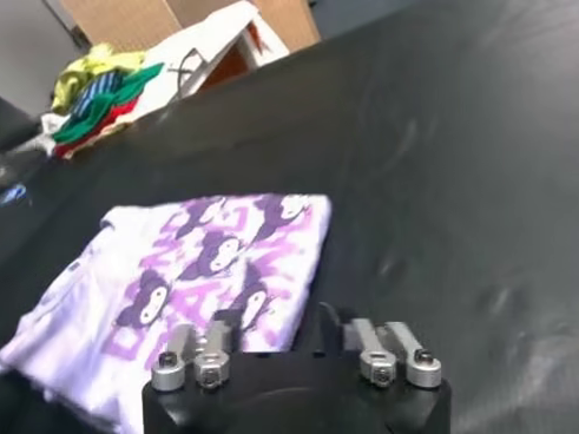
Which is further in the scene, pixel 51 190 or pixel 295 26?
pixel 295 26

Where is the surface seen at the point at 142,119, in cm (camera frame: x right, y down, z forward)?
(-28.9, -19.0, 74.2)

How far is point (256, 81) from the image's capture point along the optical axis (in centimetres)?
56.6

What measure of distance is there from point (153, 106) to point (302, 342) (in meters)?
0.728

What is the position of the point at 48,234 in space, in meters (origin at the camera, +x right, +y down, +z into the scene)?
(-0.371, 0.026, 0.571)

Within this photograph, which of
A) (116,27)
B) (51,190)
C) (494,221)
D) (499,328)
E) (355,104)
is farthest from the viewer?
(116,27)

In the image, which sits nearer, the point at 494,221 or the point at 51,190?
the point at 494,221

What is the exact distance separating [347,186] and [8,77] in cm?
390.1

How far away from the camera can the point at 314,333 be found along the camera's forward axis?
23.1 cm

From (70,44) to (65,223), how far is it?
3957 mm

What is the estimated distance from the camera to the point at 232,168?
422mm

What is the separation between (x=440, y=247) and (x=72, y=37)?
4481 millimetres

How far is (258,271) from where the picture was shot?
0.246m

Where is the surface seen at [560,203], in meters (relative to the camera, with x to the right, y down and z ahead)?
(0.145, -0.007, 0.216)

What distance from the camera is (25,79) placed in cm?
324.0

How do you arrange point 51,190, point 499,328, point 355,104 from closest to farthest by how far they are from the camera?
point 499,328, point 355,104, point 51,190

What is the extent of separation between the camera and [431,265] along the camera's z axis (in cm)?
22.6

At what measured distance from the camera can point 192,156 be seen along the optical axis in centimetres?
49.9

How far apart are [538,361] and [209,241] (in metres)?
0.207

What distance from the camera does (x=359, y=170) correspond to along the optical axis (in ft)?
1.039

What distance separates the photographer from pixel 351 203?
0.294 metres

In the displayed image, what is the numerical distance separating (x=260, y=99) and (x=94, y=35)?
2143 mm

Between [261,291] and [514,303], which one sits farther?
[261,291]
